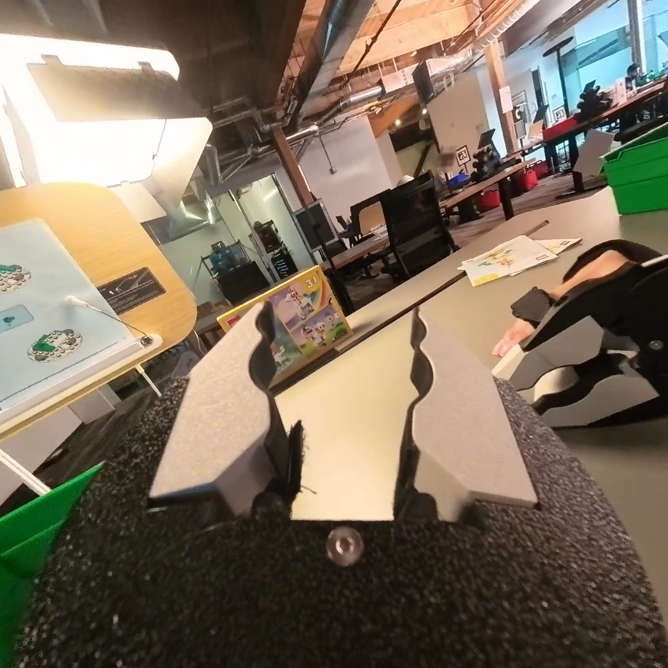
(1) Point column 327, row 533 and point column 224, row 423: which one is nearer to the camera?
Solution: point column 327, row 533
(2) How far does the camera sit from point column 285, row 12?
Solution: about 2.96 m
(3) Identify whichever of point column 576, row 336 and point column 9, row 631 lies farther from the camera.
Solution: point column 9, row 631
(4) Let me know the depth of point column 342, row 460.
Solution: about 0.27 m
(5) Camera distance of point column 230, row 10?
Solution: about 3.28 m
(6) In the actual world, point column 285, row 12 is how far from point column 224, row 423?
Solution: about 4.27 m
(7) How far is it from point column 576, row 336 over to point column 327, row 533?
Solution: about 0.20 m
